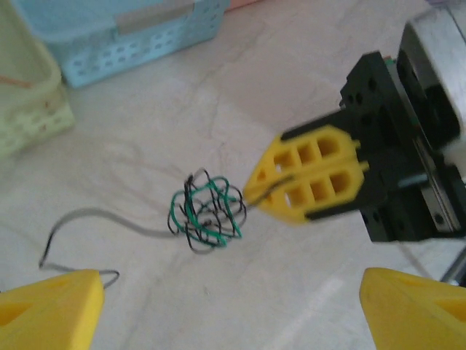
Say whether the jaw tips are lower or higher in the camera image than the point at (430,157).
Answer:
Lower
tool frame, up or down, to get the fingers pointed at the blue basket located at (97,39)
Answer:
Up
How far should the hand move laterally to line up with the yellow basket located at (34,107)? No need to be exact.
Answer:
Left: 16 cm
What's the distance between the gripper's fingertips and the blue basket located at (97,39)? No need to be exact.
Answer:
26 cm
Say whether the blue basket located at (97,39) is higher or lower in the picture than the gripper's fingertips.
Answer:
Higher
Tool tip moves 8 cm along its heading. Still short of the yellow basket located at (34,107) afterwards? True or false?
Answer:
True
